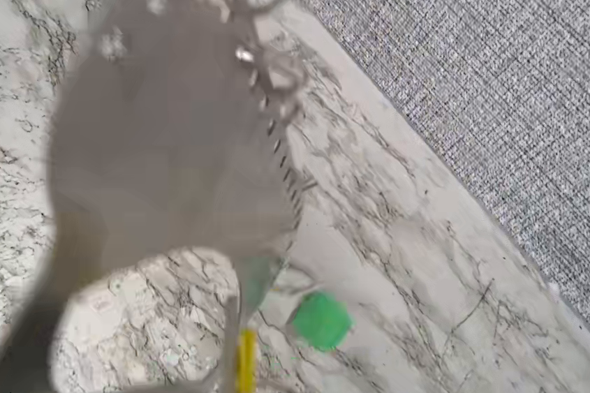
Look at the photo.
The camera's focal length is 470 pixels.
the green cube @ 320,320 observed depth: 16.3 inches
